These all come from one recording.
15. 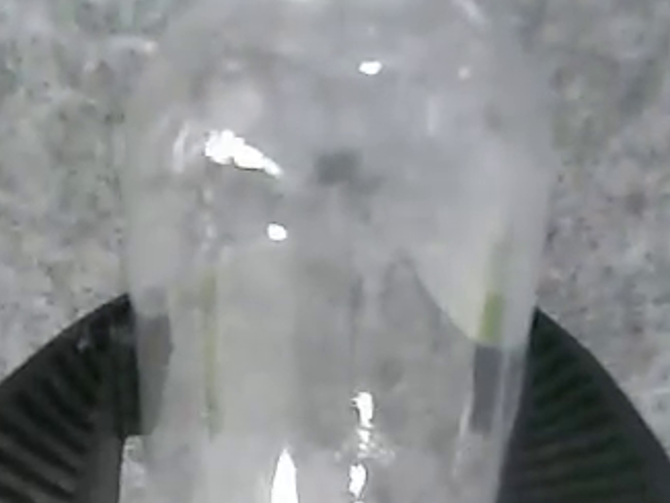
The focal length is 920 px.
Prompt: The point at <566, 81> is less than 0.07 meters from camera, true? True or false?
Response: false

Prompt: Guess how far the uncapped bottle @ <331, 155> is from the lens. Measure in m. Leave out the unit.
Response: 0.11

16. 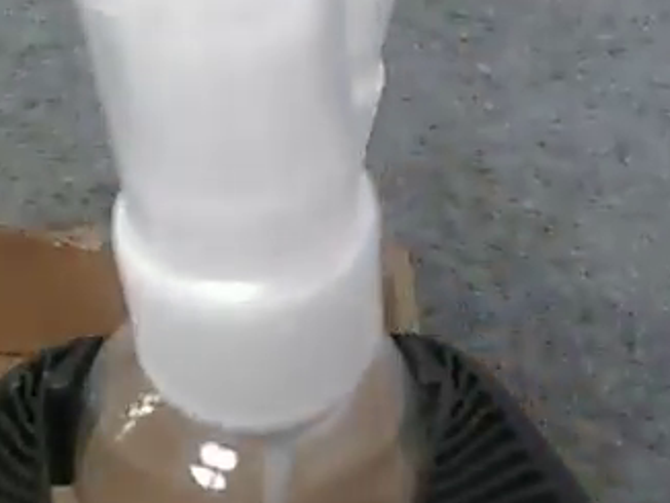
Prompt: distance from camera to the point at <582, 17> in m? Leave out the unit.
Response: 0.36

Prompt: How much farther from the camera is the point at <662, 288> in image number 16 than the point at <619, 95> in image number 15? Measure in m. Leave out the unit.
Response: 0.17

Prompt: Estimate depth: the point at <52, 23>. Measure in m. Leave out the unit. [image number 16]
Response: 0.34

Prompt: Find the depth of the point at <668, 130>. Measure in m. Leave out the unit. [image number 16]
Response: 0.33

